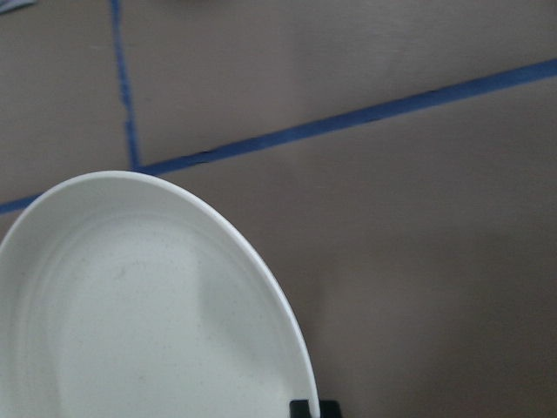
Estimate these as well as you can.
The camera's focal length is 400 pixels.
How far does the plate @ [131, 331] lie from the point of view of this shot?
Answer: approx. 21 cm
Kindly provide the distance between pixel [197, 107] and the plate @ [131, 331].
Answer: approx. 17 cm
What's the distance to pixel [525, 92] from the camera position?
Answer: approx. 24 cm
